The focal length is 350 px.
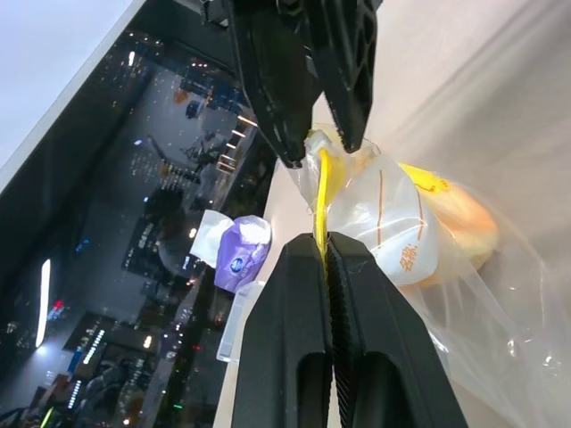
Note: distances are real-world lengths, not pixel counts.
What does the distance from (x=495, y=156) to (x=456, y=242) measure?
0.274 ft

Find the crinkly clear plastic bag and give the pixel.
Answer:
(401, 232)

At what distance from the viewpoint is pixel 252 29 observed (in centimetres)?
10.2

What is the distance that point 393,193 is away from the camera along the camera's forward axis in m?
0.123

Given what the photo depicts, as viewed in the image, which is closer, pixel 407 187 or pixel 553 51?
pixel 407 187

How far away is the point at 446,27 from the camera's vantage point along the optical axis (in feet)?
1.035

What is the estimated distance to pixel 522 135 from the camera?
7.59 inches

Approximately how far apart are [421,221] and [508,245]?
0.083 metres

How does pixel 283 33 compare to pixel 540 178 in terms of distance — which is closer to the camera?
pixel 283 33

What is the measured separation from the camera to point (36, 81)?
0.786 meters

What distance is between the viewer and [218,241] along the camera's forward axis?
61.2 cm

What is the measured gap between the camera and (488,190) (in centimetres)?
20.1

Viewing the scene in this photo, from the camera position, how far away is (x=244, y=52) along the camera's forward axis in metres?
0.106

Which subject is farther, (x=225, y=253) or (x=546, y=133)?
(x=225, y=253)

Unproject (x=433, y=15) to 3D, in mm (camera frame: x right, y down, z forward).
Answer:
(145, -202, 349)

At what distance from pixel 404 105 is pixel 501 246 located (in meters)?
0.195

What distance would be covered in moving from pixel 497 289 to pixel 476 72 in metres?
0.163

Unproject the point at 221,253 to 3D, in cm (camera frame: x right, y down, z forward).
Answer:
(-11.1, 6.2, 60.1)
